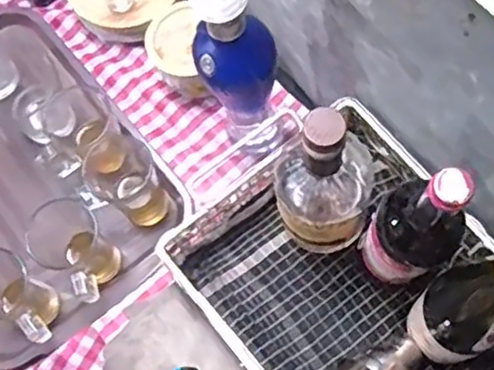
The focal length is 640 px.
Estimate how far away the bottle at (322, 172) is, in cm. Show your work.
Edges: (322, 107), (322, 254)
True span ≈ 13.7 cm
Span in pixels = 254 − 107 = 147 px
Depth = focal length × true span / span in pixels = 640 × 13.7 / 147 = 59.6 cm
